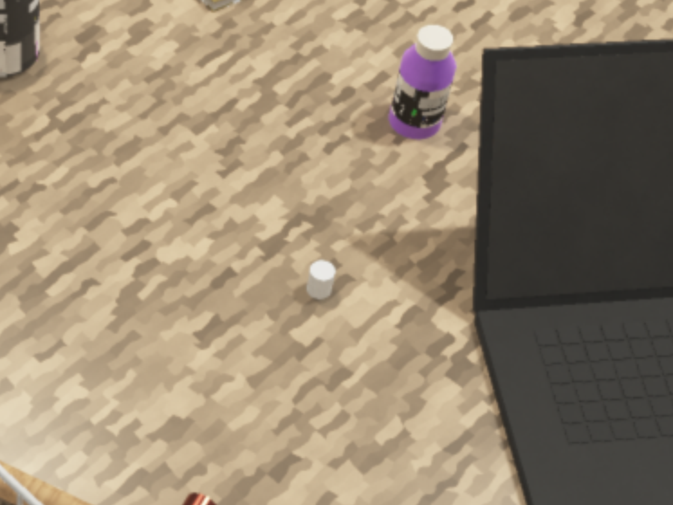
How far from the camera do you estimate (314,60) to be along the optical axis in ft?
5.32

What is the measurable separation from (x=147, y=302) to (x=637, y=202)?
408mm

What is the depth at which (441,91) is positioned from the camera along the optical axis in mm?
1534

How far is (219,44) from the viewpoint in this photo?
5.317ft

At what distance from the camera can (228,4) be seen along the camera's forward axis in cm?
165.4

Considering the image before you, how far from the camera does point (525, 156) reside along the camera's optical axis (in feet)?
4.64

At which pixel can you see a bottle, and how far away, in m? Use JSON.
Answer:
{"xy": [423, 83], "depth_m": 1.523}

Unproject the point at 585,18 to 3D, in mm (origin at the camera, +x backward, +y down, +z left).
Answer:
(-1704, -222, -236)

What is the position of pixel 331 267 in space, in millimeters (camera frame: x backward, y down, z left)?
(-1436, 13, 5)

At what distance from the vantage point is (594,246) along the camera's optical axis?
4.761 feet

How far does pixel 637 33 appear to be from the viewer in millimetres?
1700

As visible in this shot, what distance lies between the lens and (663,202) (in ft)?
4.77
